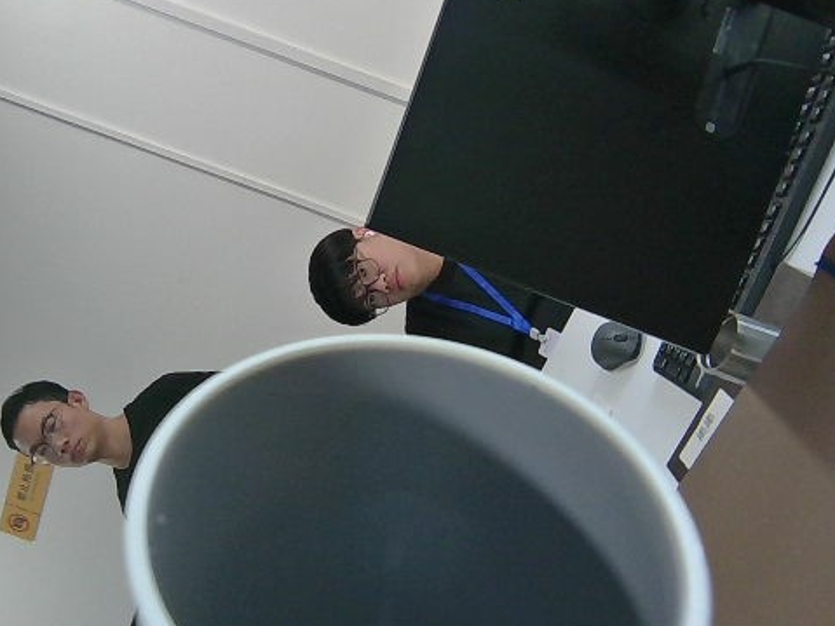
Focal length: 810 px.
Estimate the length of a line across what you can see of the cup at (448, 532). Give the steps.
Actual size ≈ 7.9 cm
Edge pixels: (129, 532), (696, 532)
Apparent size = 696 - 129 = 567 px
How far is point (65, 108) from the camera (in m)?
2.627
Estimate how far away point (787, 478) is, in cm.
58.8
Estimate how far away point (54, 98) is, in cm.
262.2
